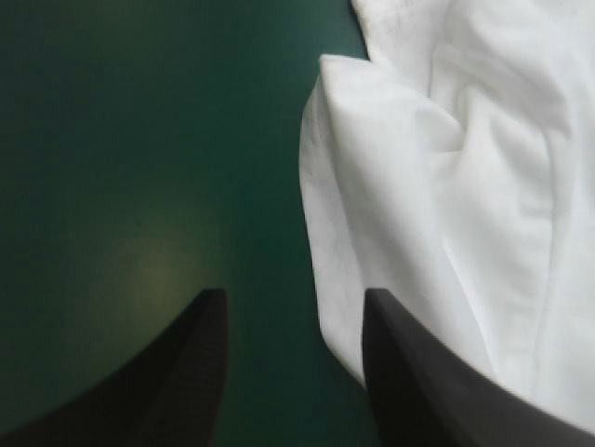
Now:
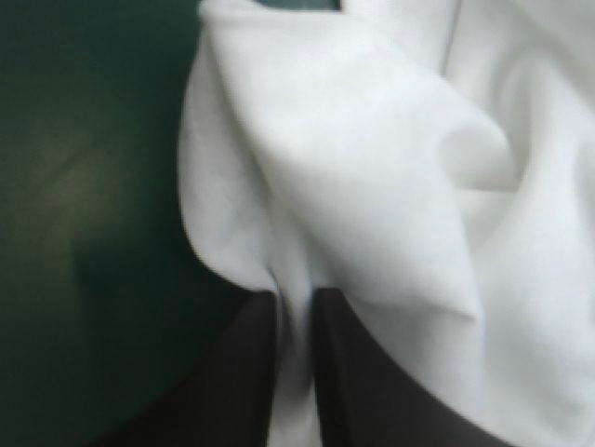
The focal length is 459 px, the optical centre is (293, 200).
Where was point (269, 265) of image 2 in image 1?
[342, 197]
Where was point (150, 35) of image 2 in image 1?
[285, 81]
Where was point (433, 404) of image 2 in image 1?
on the gripper
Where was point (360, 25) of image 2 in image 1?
[386, 70]
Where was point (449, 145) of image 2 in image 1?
[439, 128]
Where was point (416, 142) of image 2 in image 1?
[420, 125]
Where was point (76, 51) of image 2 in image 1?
[251, 90]
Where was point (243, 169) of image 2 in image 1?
[328, 143]
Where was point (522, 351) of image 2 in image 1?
[495, 246]
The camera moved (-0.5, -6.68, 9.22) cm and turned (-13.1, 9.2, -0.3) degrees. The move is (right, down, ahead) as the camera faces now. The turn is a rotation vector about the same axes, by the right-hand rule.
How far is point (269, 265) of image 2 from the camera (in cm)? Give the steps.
Same point in image 1: (342, 197)
Lens distortion: small
With the camera's turn undone = (342, 197) rotated by (13.1, -9.2, 0.3) degrees = (268, 90)
Shift in y = 90 − 265 = -175 px
Pixels from centre = 90 − 200 = -110 px
Depth = (focal length × move down − pixels from centre × move ahead) ÷ shift = (459 × (-6.68) − (-110) × 9.22) ÷ (-175) = (-3066.12 − (-1014.2)) ÷ (-175) = -2051.92 ÷ (-175) = 11.7 cm
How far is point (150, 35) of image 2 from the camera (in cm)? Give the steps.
Same point in image 1: (285, 81)
Lens distortion: small
With the camera's turn undone = (285, 81) rotated by (13.1, -9.2, 0.3) degrees = (207, -44)
Shift in y = -44 − 35 = -79 px
Pixels from centre = -44 − 200 = -244 px
Depth = (focal length × move down − pixels from centre × move ahead) ÷ shift = (459 × (-6.68) − (-244) × 9.22) ÷ (-79) = (-3066.12 − (-2249.68)) ÷ (-79) = -816.44 ÷ (-79) = 10.3 cm
